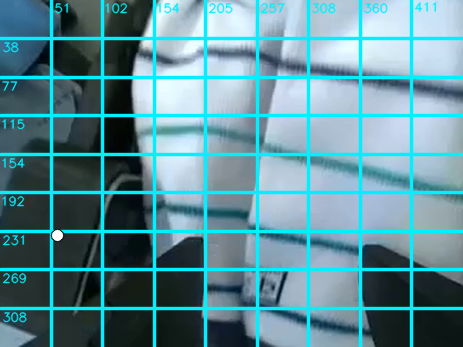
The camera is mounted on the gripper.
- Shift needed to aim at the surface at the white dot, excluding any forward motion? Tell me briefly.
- 0.051 m left and 0.012 m up, then it's aligned.
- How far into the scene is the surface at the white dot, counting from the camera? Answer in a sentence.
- It's roughly 0.101 m from the lens.
